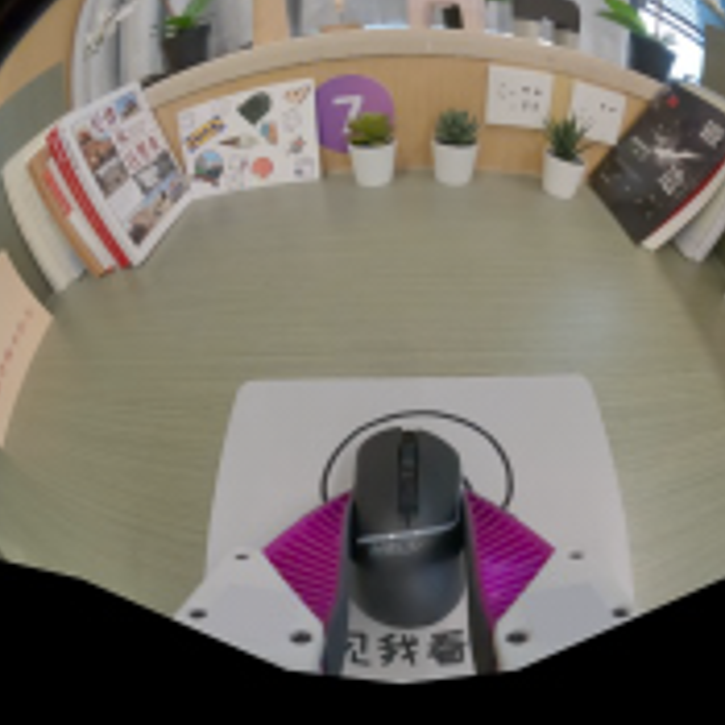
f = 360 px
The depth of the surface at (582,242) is 32.6cm.
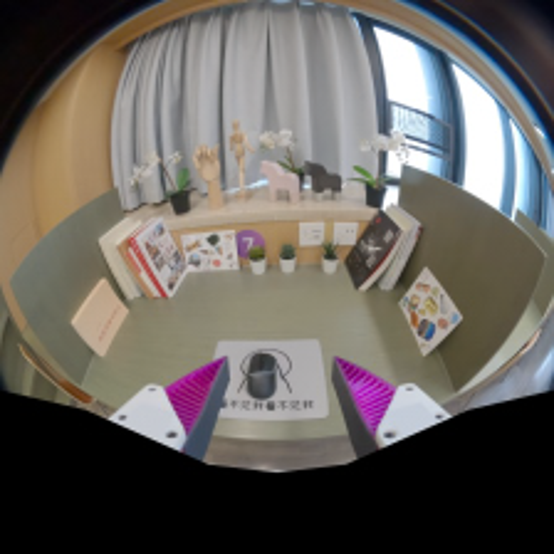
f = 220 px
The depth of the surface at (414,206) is 54.1cm.
